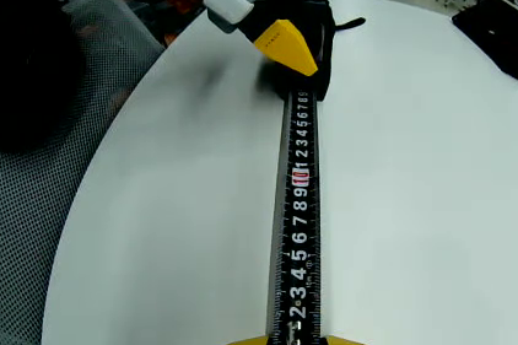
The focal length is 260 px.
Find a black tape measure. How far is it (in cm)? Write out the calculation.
Location: (298, 270)
Endpoints: (280, 224), (319, 224)
Apparent span = 319 − 280 = 39 px
Physical span ≈ 2.0 cm
Depth = focal length × physical span / apparent span = 260 × 2.0 / 39 = 13.3 cm
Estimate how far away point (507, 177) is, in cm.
18.5
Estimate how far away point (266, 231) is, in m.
0.159
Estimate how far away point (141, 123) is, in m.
0.209
